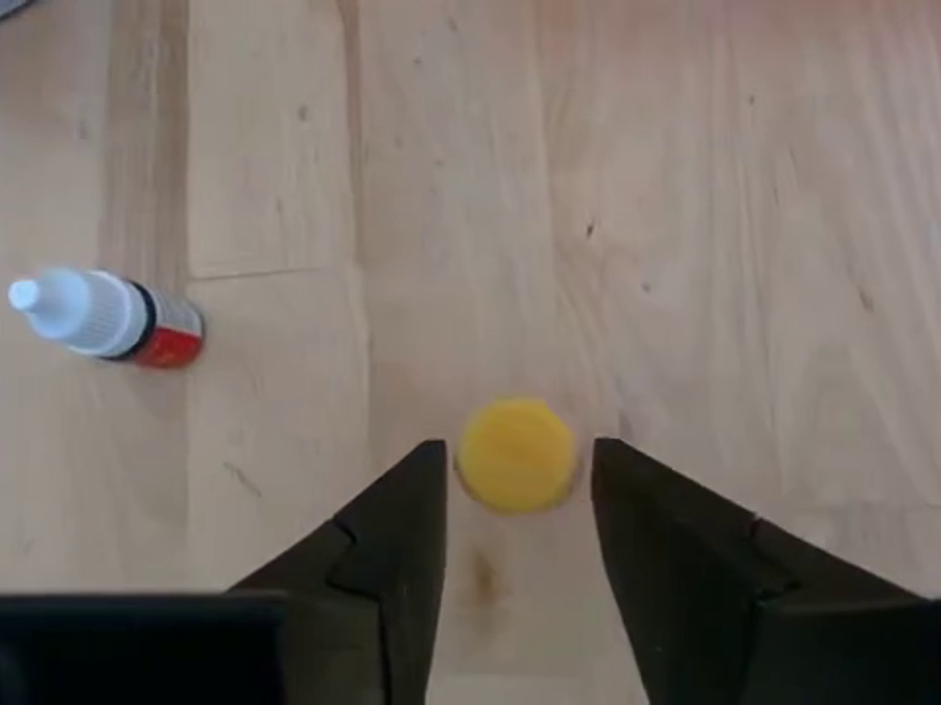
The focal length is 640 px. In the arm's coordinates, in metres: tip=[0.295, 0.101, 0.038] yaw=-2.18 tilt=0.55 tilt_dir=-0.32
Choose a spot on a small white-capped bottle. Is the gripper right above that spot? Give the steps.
Small white-capped bottle: at (93, 312)
Going straight down, the gripper lands at: (533, 463)
Error right in the image ≈ -0.087 m
Error up in the image ≈ 0.030 m
Image right, in the arm's axes = (cos(yaw), sin(yaw)) = (cos(-2.18), sin(-2.18)) = (-0.572, -0.820)
Image up, in the arm's axes = (-sin(yaw), cos(yaw)) = (0.820, -0.572)
Move = error right · image right + error up · image up = -0.087 · (-0.572, -0.820) + 0.030 · (0.820, -0.572) = (0.074, 0.054) m
Goal = tip + move = (0.295, 0.101) + (0.074, 0.054) = (0.369, 0.155) m
Distance to move = √(0.074² + 0.054²) = 0.092 m
Lined up (within 0.02 m)? 0.092 ≥ 0.02, so no
